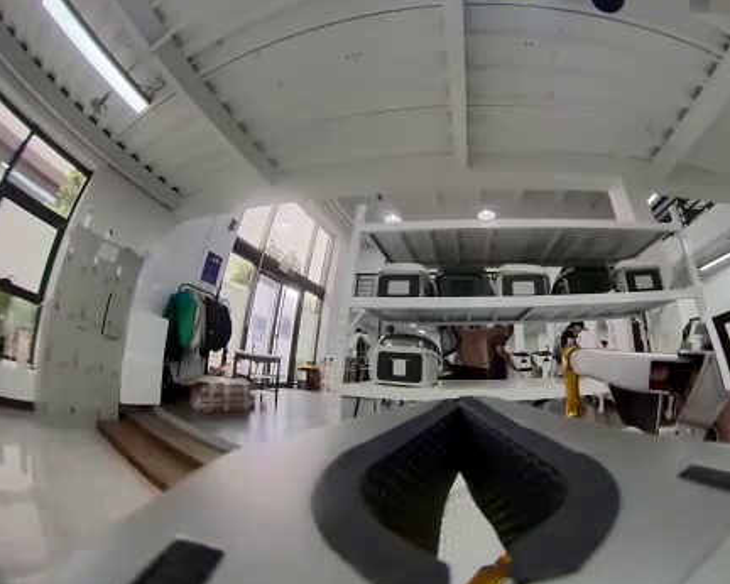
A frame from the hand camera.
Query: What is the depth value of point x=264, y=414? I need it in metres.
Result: 2.98 meters
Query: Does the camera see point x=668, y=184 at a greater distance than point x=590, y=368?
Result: yes
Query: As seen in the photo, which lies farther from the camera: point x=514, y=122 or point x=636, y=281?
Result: point x=514, y=122
